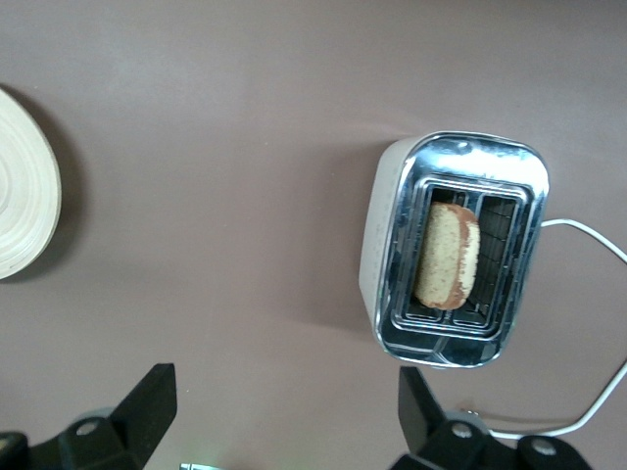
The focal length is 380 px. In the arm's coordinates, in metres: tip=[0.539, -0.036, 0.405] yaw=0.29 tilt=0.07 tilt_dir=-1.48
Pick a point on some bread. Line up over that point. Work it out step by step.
Bread: at (447, 263)
Where the gripper would land: (309, 226)
Gap right in the picture ≈ 0.137 m
Gap up in the picture ≈ -0.006 m
Picture right, in the arm's axes = (cos(yaw), sin(yaw)) = (cos(0.29), sin(0.29)) = (0.958, 0.286)
Picture up, in the arm's axes = (-sin(yaw), cos(yaw)) = (-0.286, 0.958)
Move = gap right * picture right + gap up * picture up = 0.137 * (0.958, 0.286) + (-0.006) * (-0.286, 0.958) = (0.133, 0.033) m
New position = tip + move = (0.539, -0.036) + (0.133, 0.033) = (0.672, -0.003) m
Length of the move = sqrt(0.133^2 + 0.033^2) = 0.137 m
Lined up to begin with (within 0.02 m)? 0.137 >= 0.02, so no
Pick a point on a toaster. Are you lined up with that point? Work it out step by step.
Toaster: at (493, 175)
Where the gripper would land: (309, 226)
Gap right in the picture ≈ 0.184 m
Gap up in the picture ≈ 0.078 m
Picture right, in the arm's axes = (cos(yaw), sin(yaw)) = (cos(0.29), sin(0.29)) = (0.958, 0.286)
Picture up, in the arm's axes = (-sin(yaw), cos(yaw)) = (-0.286, 0.958)
Move = gap right * picture right + gap up * picture up = 0.184 * (0.958, 0.286) + 0.078 * (-0.286, 0.958) = (0.154, 0.127) m
New position = tip + move = (0.539, -0.036) + (0.154, 0.127) = (0.693, 0.091) m
Length of the move = sqrt(0.154^2 + 0.127^2) = 0.200 m
Lined up (within 0.02 m)? 0.200 >= 0.02, so no
